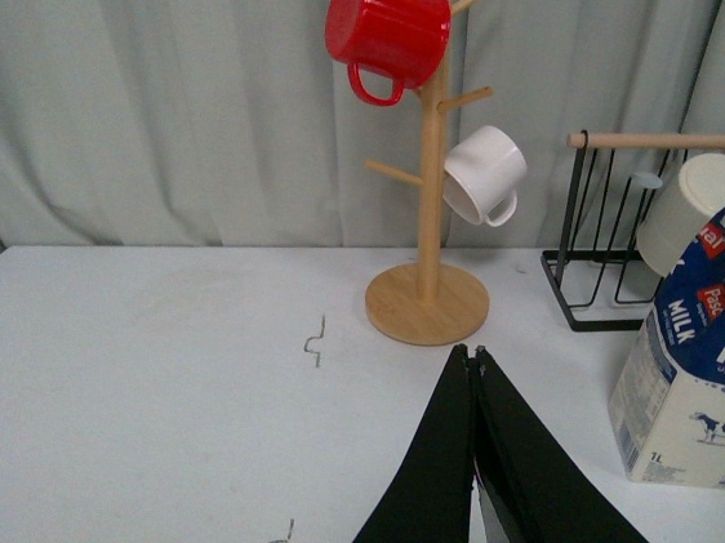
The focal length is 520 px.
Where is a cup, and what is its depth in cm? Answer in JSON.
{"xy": [485, 168], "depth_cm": 45.7}
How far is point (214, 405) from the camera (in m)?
0.42
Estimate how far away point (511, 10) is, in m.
0.45
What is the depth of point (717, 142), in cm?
47.2
